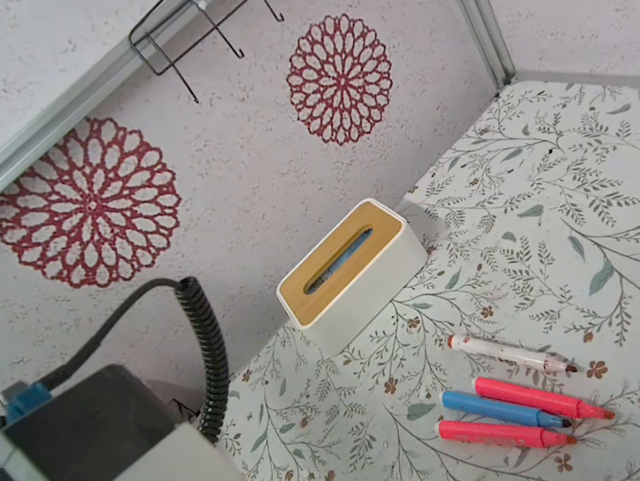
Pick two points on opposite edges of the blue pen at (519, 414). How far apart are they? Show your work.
Real size ≈ 11.3 cm
Endpoints: (442, 397), (568, 426)
Size in the image = √((568 - 442)² + (426 - 397)²) = 129 px
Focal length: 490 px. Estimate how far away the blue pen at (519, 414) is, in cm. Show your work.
Distance = focal length × real size / size in the image = 490 × 11.3 / 129 = 42.9 cm
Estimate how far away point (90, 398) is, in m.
0.109
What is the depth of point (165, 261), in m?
0.677
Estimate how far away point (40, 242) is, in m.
0.598
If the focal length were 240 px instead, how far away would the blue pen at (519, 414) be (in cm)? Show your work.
Distance = focal length × real size / size in the image = 240 × 11.3 / 129 = 21.0 cm
